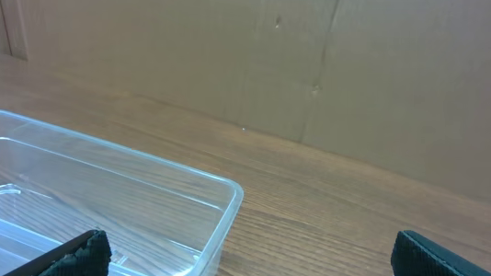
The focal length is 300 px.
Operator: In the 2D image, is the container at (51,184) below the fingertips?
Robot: No.
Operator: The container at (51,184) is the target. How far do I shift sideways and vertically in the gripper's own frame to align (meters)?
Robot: Move 0.243 meters left and 0.134 meters down.
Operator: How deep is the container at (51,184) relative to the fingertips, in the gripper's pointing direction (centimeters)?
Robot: Looks like 23.6 centimeters.
